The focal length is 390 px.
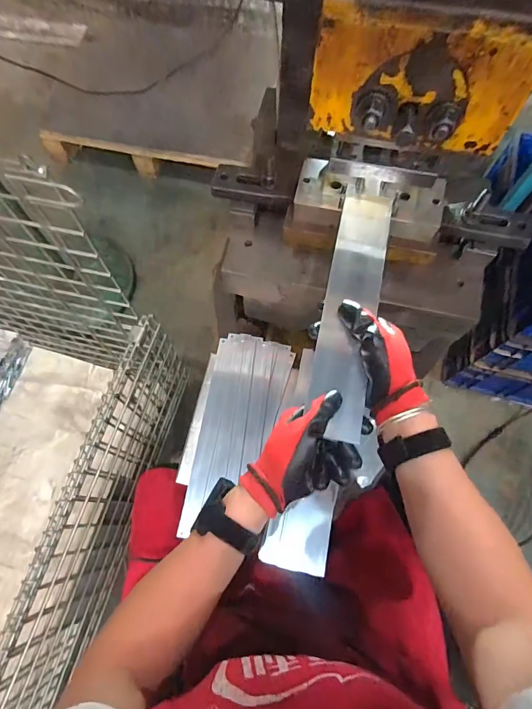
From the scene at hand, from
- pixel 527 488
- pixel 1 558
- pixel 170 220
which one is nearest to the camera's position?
pixel 1 558

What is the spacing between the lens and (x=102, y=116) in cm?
133.4

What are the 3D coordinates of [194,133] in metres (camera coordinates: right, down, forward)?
(-0.247, -0.741, 1.367)

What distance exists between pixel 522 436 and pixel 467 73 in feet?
3.425

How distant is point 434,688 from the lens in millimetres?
385

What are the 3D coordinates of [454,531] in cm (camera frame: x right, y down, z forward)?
(16.8, 16.0, 33.9)

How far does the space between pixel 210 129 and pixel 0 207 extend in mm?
1028

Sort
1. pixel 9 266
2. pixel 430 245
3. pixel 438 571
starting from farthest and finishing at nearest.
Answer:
pixel 9 266
pixel 430 245
pixel 438 571

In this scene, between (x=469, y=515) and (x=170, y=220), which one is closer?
(x=469, y=515)

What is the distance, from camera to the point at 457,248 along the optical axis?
549 millimetres

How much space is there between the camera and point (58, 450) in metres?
0.963

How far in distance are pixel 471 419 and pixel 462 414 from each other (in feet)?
0.093

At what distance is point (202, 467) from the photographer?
58.1cm

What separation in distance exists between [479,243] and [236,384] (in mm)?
393

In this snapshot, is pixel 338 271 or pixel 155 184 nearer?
pixel 338 271

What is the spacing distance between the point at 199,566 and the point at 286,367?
37.2 cm

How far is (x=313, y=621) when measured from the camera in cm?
46.2

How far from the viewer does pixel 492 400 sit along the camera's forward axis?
117.7 cm

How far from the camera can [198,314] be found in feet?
4.256

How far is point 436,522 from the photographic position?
13.83 inches

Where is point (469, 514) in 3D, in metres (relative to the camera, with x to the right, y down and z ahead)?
(0.182, 0.145, 0.341)

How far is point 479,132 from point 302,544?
19.41 inches
